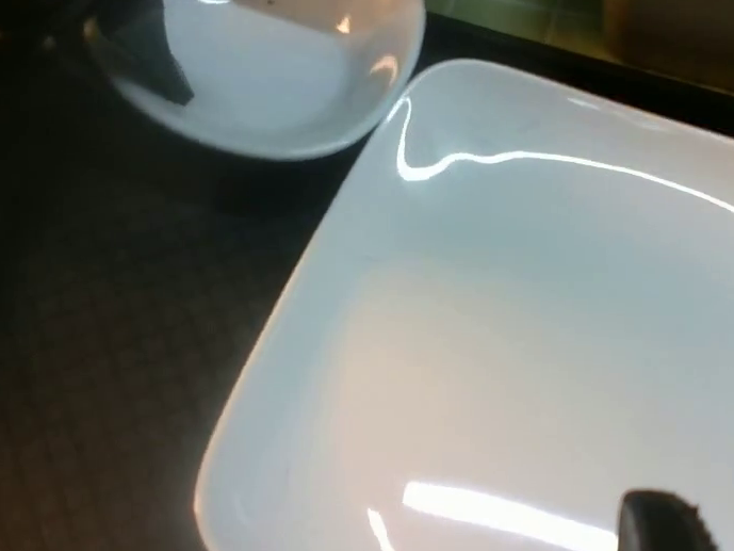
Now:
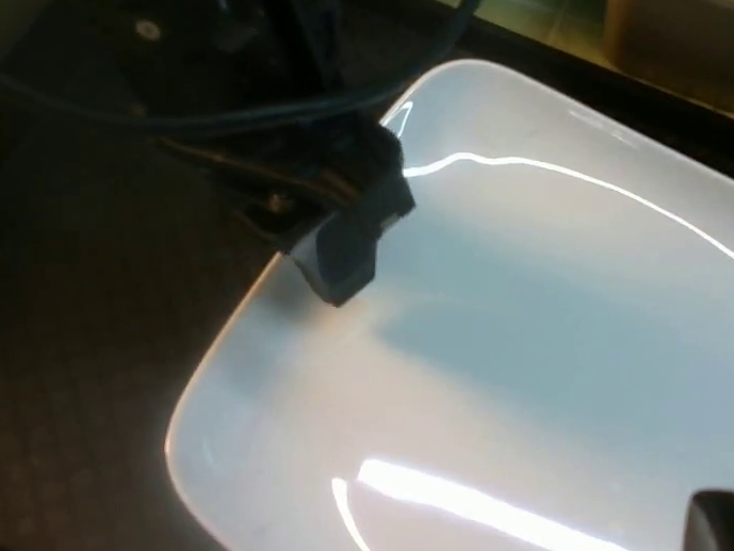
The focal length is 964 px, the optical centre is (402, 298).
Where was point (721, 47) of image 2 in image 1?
[729, 26]
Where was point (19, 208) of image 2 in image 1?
[11, 268]
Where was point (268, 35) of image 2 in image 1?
moved
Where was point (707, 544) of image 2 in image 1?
on the gripper
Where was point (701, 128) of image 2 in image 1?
[716, 113]
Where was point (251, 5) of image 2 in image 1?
moved
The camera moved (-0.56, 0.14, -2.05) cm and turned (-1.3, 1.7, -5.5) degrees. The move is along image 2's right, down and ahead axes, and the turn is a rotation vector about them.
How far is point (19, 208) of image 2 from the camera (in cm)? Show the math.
In image 1: (11, 268)
Lens distortion: small
Without the rotation = (11, 268) rotated by (1.3, -1.7, 5.5) degrees = (-17, 206)
Shift in x = -17 - 19 = -36 px
Pixels from centre = -17 - 402 = -419 px
Depth = (focal length × move right - pixels from centre × move ahead) / shift = (964 × (-0.56) - (-419) × (-2.05)) / (-36) = (-539.84 - 858.95) / (-36) = -1398.79 / (-36) = 38.9 cm
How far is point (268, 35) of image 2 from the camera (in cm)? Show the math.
In image 1: it moved, so can't triangulate
Estimated depth ≈ 26.1 cm
